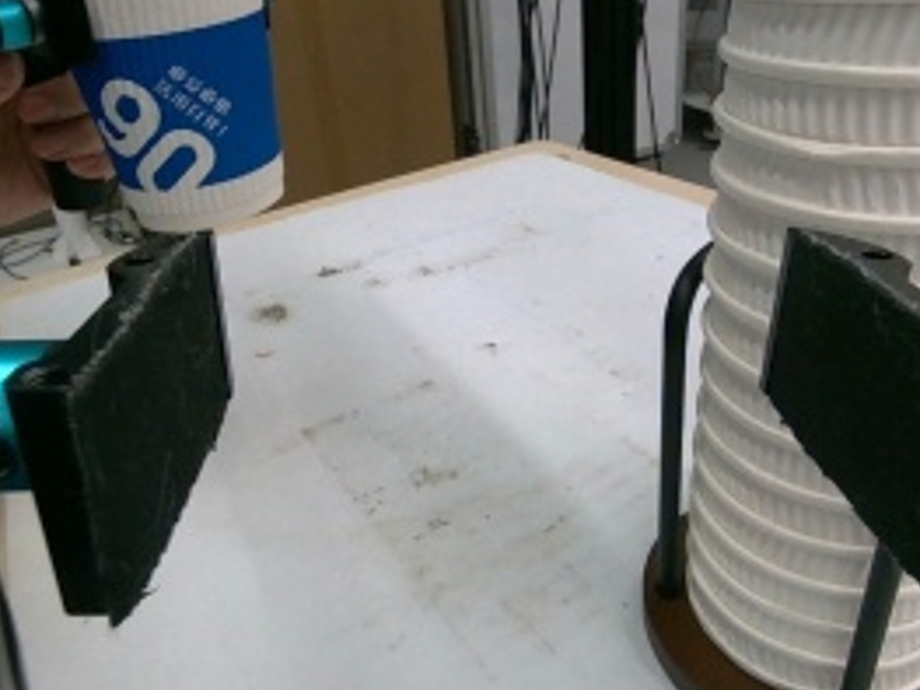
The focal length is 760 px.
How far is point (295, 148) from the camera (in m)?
1.983
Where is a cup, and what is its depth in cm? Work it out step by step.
Position in the image: (176, 78)
Edge pixels: (87, 101), (269, 70)
Size in pixels = √((269 − 87)² + (101 − 70)²) = 185 px
Actual size ≈ 6.0 cm
Depth = focal length × actual size ÷ size in pixels = 760 × 6.0 ÷ 185 = 24.6 cm
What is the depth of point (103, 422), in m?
0.076
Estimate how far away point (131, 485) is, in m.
0.081
